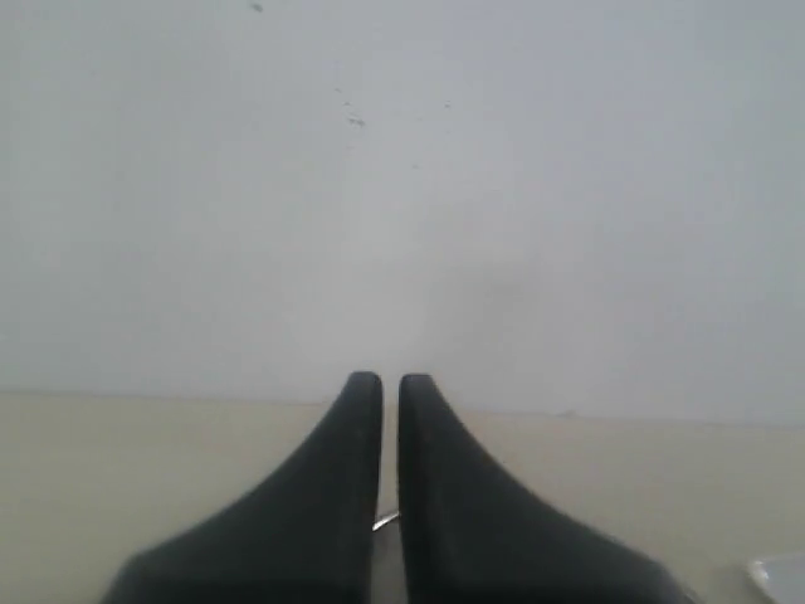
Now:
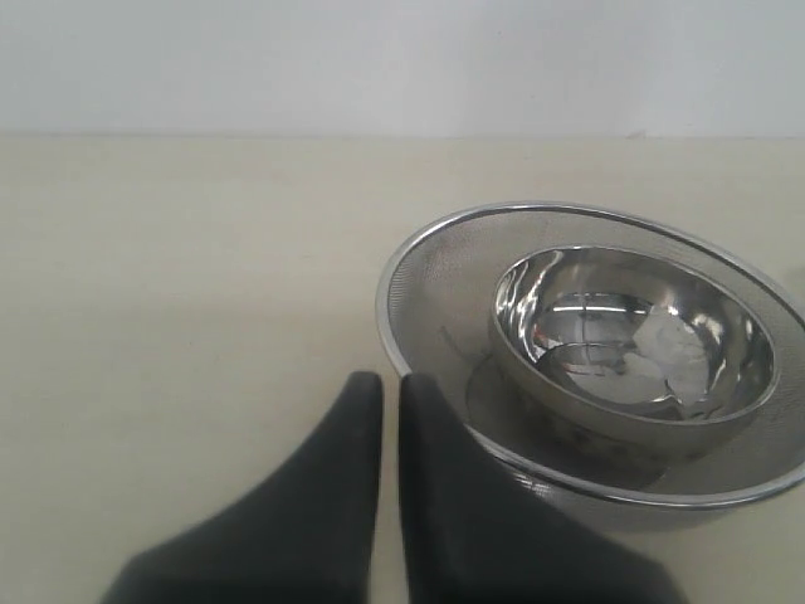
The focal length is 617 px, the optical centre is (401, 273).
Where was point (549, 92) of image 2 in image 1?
[497, 373]
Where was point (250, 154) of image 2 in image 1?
[213, 424]
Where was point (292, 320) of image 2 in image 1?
out of view
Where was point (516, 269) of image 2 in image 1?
hidden
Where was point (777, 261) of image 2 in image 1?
[722, 556]
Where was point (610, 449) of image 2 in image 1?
out of view
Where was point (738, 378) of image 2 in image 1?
out of view
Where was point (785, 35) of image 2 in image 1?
[697, 335]
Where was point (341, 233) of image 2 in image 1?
hidden
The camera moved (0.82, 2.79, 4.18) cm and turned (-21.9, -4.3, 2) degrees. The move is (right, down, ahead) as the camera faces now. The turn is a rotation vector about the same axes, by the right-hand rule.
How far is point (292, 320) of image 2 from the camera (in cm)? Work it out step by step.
Same point in image 1: out of view, so can't triangulate
Estimated depth ≈ 40.4 cm
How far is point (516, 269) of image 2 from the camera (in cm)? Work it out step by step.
Same point in image 1: hidden, so can't triangulate
Estimated depth ≈ 33.3 cm
